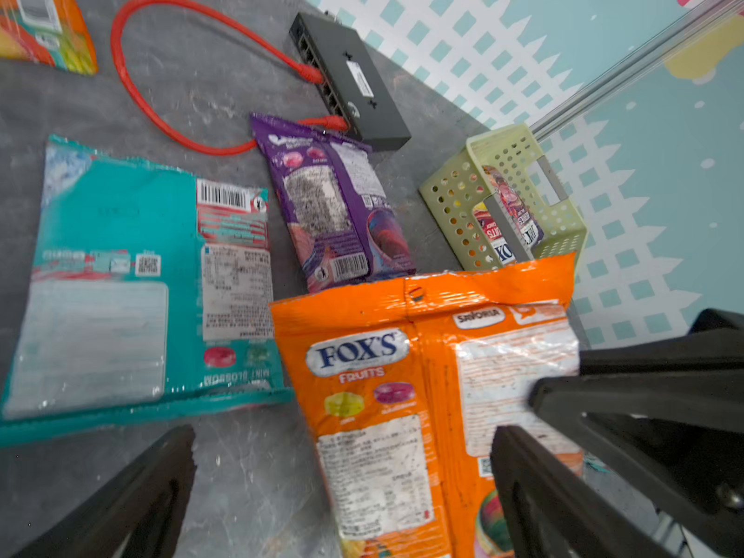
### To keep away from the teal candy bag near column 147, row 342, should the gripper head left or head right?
right

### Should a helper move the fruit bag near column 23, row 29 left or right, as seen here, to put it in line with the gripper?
right

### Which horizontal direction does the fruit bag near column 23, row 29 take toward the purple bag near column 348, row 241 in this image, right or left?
right

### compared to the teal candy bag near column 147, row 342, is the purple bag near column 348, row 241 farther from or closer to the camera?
farther

